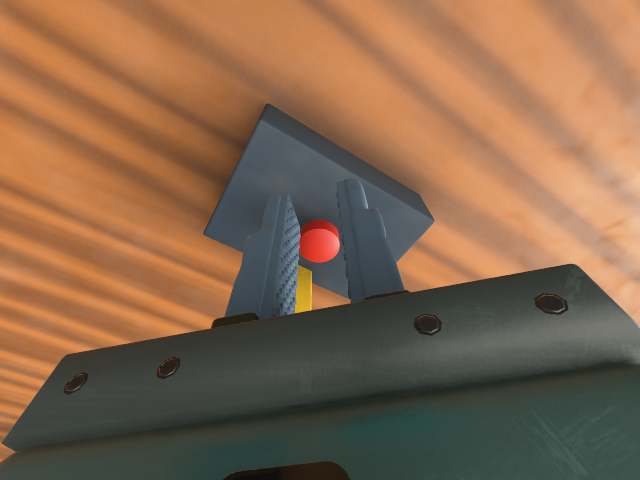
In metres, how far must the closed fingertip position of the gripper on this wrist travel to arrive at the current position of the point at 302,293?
0.082

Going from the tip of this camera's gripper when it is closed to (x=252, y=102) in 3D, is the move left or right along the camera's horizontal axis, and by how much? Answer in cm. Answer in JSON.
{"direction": "left", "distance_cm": 4.2}

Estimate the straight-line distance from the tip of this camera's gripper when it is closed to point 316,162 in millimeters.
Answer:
52

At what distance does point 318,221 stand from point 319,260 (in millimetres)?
25

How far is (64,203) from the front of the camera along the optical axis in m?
0.251

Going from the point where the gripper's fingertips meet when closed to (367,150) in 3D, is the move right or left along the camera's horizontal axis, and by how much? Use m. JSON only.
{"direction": "right", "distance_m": 0.035}

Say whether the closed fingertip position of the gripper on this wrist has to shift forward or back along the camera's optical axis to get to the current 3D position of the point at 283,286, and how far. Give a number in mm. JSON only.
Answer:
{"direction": "back", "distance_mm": 47}

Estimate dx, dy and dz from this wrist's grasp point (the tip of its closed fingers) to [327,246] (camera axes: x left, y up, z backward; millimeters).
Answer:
(-6, -20, -49)

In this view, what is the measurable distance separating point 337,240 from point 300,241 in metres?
0.023

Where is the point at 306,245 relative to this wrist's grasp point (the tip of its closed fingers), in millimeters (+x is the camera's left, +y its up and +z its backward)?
(7, -19, -48)

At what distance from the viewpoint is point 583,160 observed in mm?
238

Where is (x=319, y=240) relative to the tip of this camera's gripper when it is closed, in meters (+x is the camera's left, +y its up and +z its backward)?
(-0.001, -0.016, -0.046)

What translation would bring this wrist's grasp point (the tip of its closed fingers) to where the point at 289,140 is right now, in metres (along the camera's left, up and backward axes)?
(0.016, 0.041, -0.034)

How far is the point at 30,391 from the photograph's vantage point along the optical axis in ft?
1.289

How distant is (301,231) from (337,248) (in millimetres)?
25

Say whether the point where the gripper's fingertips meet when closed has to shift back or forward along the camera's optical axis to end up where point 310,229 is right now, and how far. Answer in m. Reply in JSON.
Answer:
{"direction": "forward", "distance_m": 0.046}

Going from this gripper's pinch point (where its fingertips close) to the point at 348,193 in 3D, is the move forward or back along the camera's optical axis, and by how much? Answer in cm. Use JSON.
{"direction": "back", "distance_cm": 2.0}

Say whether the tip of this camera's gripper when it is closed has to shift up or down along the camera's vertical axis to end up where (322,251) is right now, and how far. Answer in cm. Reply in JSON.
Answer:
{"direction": "down", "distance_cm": 2.3}

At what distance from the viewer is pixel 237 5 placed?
183 mm

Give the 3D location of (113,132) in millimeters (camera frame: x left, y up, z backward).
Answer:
(139, 72, -221)
